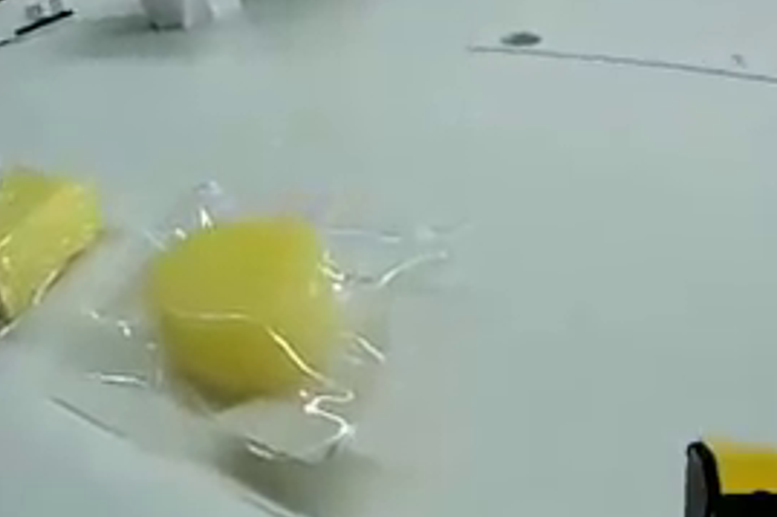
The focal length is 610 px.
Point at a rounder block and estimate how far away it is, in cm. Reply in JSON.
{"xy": [238, 304], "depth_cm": 22.9}
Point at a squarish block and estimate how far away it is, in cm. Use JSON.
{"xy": [7, 238], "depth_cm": 30.4}
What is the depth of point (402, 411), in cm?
21.5
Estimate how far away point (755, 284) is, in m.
0.23
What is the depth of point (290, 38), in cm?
65.2
